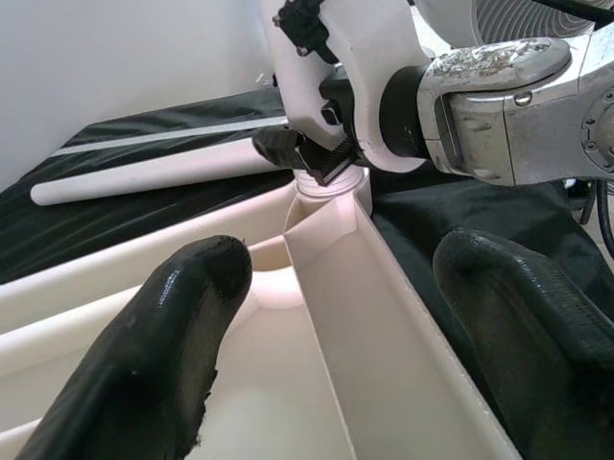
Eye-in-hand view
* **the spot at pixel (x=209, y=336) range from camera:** 8cm
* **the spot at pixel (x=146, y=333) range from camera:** 6cm
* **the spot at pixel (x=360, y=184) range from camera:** 28cm
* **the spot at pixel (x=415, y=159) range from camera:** 21cm
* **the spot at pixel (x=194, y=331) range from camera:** 7cm
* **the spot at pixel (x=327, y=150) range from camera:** 23cm
